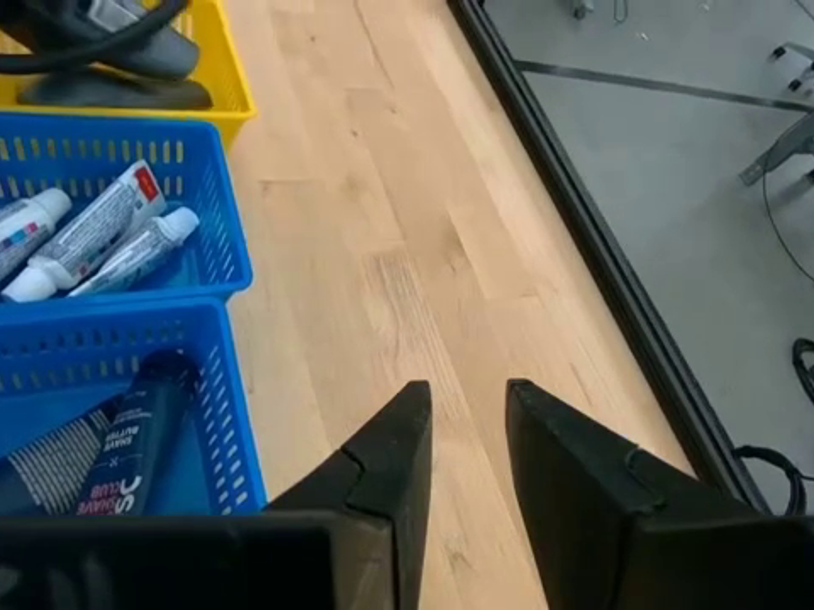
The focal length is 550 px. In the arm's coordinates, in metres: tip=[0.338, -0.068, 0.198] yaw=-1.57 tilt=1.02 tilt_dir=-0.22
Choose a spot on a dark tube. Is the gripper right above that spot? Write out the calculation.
Dark tube: at (129, 443)
Going straight down, the gripper lands at: (297, 572)
Error right in the picture ≈ -0.083 m
Error up in the picture ≈ 0.038 m
Picture right, in the arm's axes = (cos(yaw), sin(yaw)) = (cos(-1.57), sin(-1.57)) = (0.001, -1.000)
Picture up, in the arm's axes = (-sin(yaw), cos(yaw)) = (1.000, 0.001)
Move = error right · picture right + error up · picture up = -0.083 · (0.001, -1.000) + 0.038 · (1.000, 0.001) = (0.038, 0.083) m
Target = tip + move = (0.338, -0.068) + (0.038, 0.083) = (0.376, 0.015) m
Distance to move = √(0.038² + 0.083²) = 0.091 m
Lined up (within 0.02 m)? 0.091 ≥ 0.02, so no
